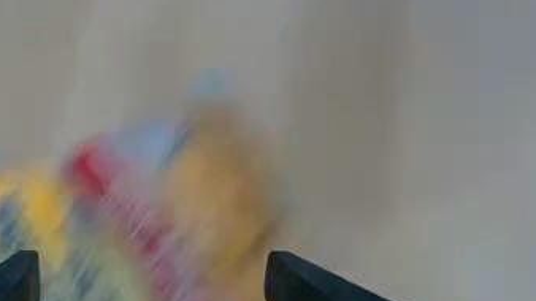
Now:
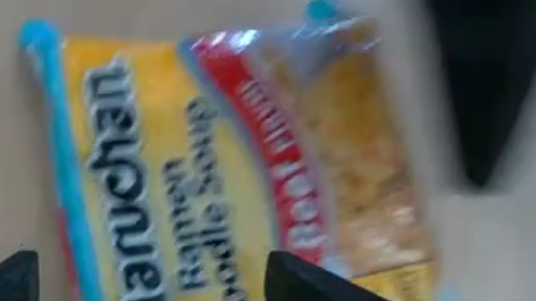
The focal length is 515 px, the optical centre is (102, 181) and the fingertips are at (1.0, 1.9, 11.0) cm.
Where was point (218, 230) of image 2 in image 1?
out of view
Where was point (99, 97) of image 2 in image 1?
[4, 225]
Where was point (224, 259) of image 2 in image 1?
out of view
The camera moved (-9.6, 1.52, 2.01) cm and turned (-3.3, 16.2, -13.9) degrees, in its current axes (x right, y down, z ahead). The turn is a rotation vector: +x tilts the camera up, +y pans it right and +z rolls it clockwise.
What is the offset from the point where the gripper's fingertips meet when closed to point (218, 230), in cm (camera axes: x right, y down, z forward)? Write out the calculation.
Match in image 1: out of view, so can't triangulate
Depth ≈ 15.1 cm
Right of the camera = (x − centre x) × depth ÷ focal length = (218 − 102) × 15.1 ÷ 515 = 3.4 cm
Down from the camera = (y − centre y) × depth ÷ focal length = (230 − 181) × 15.1 ÷ 515 = 1.4 cm
From the fingertips = (right, down, depth) − fingertips = (3.4, 1.4, 15.1) − (1.0, 1.9, 11.0) = (2.4, -0.5, 4.1) cm
Between the fingers? no
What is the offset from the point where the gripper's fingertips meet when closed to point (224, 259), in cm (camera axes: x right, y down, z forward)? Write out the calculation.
Match in image 1: out of view, so can't triangulate
Depth ≈ 15.0 cm
Right of the camera = (x − centre x) × depth ÷ focal length = (224 − 102) × 15.0 ÷ 515 = 3.6 cm
Down from the camera = (y − centre y) × depth ÷ focal length = (259 − 181) × 15.0 ÷ 515 = 2.3 cm
From the fingertips = (right, down, depth) − fingertips = (3.6, 2.3, 15.0) − (1.0, 1.9, 11.0) = (2.6, 0.4, 4.0) cm
Between the fingers? no
